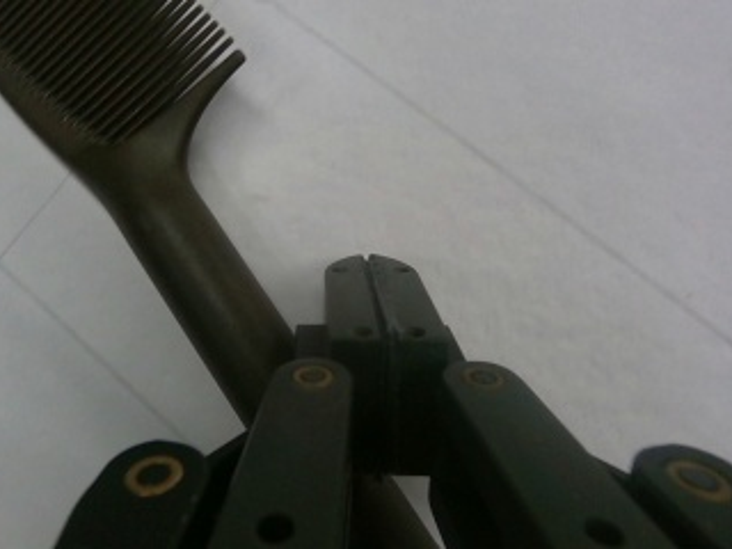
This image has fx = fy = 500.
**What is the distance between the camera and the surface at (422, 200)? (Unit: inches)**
4.5 in

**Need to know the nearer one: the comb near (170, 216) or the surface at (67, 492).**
The comb near (170, 216)

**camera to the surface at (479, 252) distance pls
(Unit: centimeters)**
11.4 cm

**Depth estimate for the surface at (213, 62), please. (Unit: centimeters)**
9.6 cm

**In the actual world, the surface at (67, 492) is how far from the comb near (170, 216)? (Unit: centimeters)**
7.4 cm

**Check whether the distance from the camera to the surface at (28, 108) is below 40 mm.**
Nope

